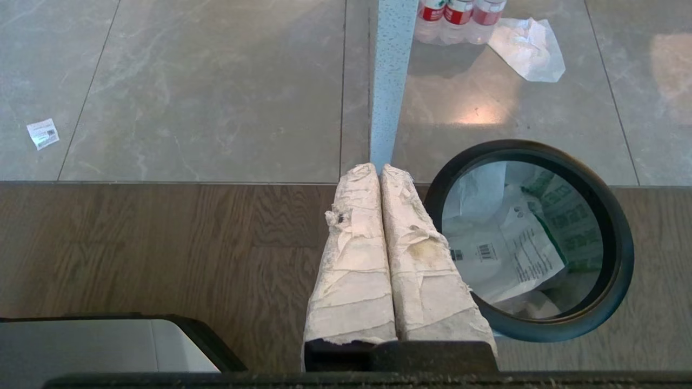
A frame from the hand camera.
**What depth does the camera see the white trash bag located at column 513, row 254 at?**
41.8 cm.

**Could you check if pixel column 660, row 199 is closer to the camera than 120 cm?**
Yes.

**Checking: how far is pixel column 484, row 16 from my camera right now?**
75.0 cm.

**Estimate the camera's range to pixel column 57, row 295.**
64.9 cm.

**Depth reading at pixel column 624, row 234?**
36.0 cm.

